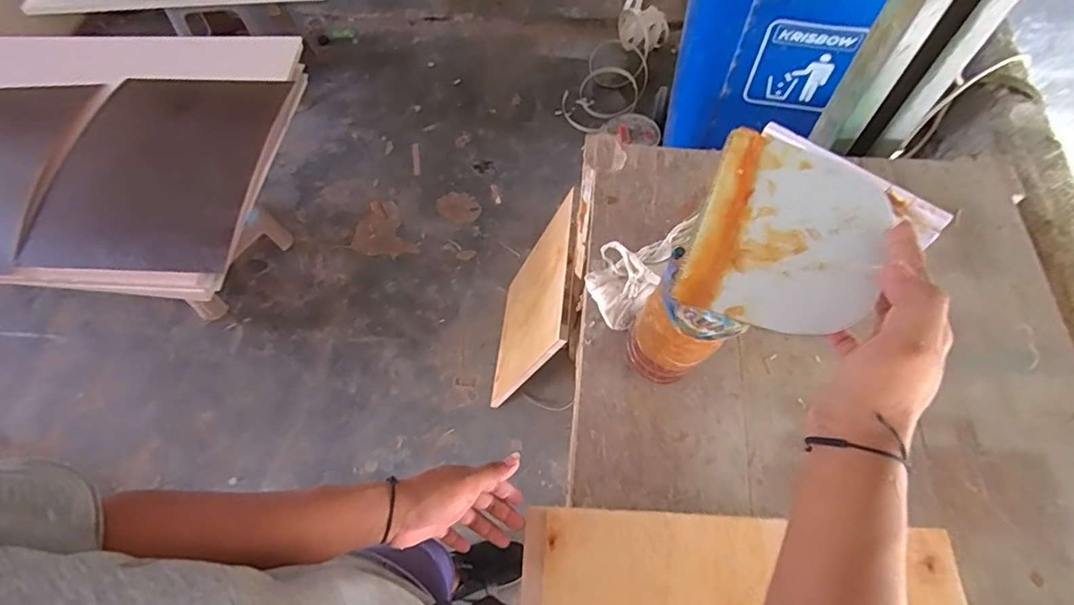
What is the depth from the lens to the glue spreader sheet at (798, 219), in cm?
35.8
